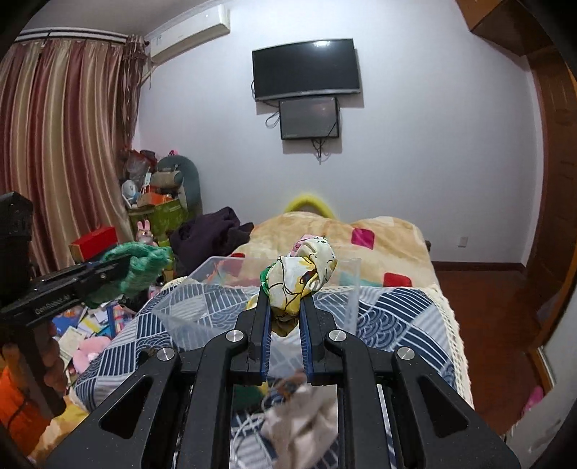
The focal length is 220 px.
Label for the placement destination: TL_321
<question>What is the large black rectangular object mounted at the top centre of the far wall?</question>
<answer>A flat-screen television</answer>
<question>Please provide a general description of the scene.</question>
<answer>The photo shows a bedroom with pale walls, in which a black gripper holds a patterned piece of fabric above a clear plastic container on a bed. The bed is covered with blue-and-white patterned bedding, and striped curtains hang on the left. Assorted belongings are piled beside the bed, and a second black device holding green fabric is visible at the left edge.</answer>
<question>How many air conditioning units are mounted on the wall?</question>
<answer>One</answer>
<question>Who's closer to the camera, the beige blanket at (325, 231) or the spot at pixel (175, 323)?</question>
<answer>the spot at pixel (175, 323)</answer>
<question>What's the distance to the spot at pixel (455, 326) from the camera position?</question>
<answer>roughly 0.221 metres</answer>
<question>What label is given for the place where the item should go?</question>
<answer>TL_321</answer>
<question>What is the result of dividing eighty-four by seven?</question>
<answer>Twelve</answer>
